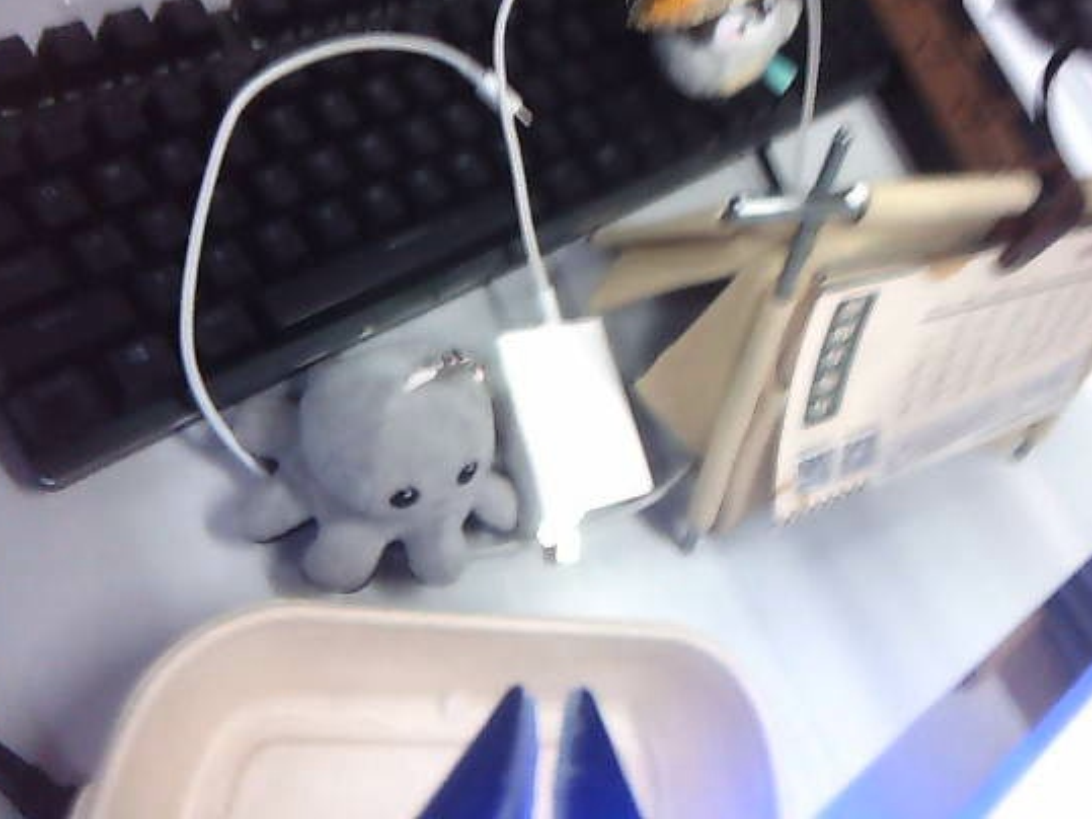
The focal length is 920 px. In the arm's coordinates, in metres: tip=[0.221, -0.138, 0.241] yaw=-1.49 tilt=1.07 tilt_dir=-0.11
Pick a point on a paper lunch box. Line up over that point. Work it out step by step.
Paper lunch box: at (280, 708)
Spot straight below the gripper: (356, 814)
Gap right in the image: about -0.028 m
Gap up in the image: about 0.026 m
Image right, in the arm's axes = (cos(yaw), sin(yaw)) = (cos(-1.49), sin(-1.49)) = (0.081, -0.997)
Image up, in the arm's axes = (-sin(yaw), cos(yaw)) = (0.997, 0.081)
Move = gap right * image right + gap up * image up = -0.028 * (0.081, -0.997) + 0.026 * (0.997, 0.081) = (0.024, 0.030) m
New position = tip + move = (0.221, -0.138) + (0.024, 0.030) = (0.245, -0.108) m
Length of the move = sqrt(0.024^2 + 0.030^2) = 0.038 m
Lined up to begin with (within 0.02 m)? 0.038 >= 0.02, so no
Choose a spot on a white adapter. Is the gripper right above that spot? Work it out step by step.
White adapter: at (574, 422)
Spot straight below the gripper: (356, 814)
Gap right in the image: about 0.050 m
Gap up in the image: about 0.120 m
Image right, in the arm's axes = (cos(yaw), sin(yaw)) = (cos(-1.49), sin(-1.49)) = (0.081, -0.997)
Image up, in the arm's axes = (-sin(yaw), cos(yaw)) = (0.997, 0.081)
Move = gap right * image right + gap up * image up = 0.050 * (0.081, -0.997) + 0.120 * (0.997, 0.081) = (0.124, -0.040) m
New position = tip + move = (0.221, -0.138) + (0.124, -0.040) = (0.345, -0.178) m
Length of the move = sqrt(0.124^2 + (-0.040)^2) = 0.130 m
Lined up (within 0.02 m)? 0.130 >= 0.02, so no
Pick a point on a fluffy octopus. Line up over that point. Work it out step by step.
Fluffy octopus: at (387, 485)
Spot straight below the gripper: (356, 814)
Gap right in the image: about -0.010 m, ignoring height (the point only appears right of the landing spot because of the viewpoint)
Gap up in the image: about 0.081 m
Image right, in the arm's axes = (cos(yaw), sin(yaw)) = (cos(-1.49), sin(-1.49)) = (0.081, -0.997)
Image up, in the arm's axes = (-sin(yaw), cos(yaw)) = (0.997, 0.081)
Move = gap right * image right + gap up * image up = -0.010 * (0.081, -0.997) + 0.081 * (0.997, 0.081) = (0.080, 0.017) m
New position = tip + move = (0.221, -0.138) + (0.080, 0.017) = (0.301, -0.121) m
Length of the move = sqrt(0.080^2 + 0.017^2) = 0.082 m
Lined up to begin with (within 0.02 m)? 0.082 >= 0.02, so no
